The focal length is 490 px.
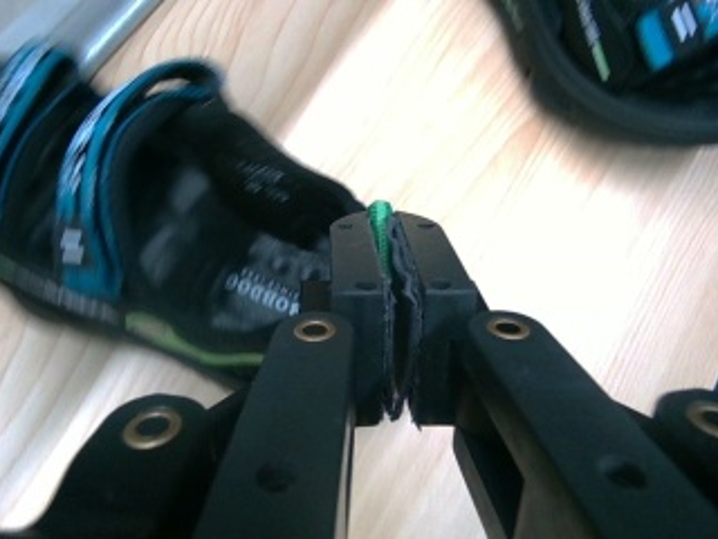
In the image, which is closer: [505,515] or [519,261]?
[505,515]

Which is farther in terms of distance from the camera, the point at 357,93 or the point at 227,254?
the point at 357,93

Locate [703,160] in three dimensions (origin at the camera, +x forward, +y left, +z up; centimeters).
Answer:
(23.2, -16.2, 5.1)

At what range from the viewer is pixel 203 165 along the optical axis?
0.477 feet

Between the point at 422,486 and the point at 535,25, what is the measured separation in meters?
0.198

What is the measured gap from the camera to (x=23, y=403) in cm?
17.6

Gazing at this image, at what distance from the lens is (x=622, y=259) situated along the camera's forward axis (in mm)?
216

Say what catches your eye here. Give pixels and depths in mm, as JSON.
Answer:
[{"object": "sandal", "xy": [113, 252], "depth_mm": 130}]

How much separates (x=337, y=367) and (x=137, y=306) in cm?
9.3

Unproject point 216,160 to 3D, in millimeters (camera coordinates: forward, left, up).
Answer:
(145, 43, 33)

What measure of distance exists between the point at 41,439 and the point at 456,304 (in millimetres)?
169

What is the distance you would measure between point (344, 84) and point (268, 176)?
0.100 m

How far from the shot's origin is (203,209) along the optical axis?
0.479 ft

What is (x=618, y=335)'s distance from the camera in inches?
8.16

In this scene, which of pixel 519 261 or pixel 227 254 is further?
pixel 519 261

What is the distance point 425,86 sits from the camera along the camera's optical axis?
0.226 metres

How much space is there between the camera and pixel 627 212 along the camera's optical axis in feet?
0.726

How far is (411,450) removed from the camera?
187 millimetres
